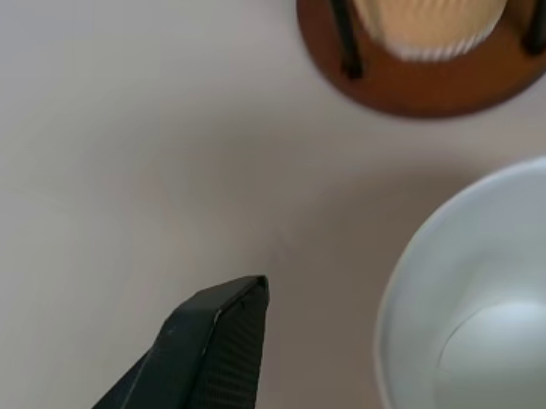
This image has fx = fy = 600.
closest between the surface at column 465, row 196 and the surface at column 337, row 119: the surface at column 465, row 196
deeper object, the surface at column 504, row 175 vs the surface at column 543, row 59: the surface at column 543, row 59
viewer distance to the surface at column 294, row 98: 23 cm
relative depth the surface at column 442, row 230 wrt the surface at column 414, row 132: -9 cm
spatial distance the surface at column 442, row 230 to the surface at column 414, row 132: 10 cm
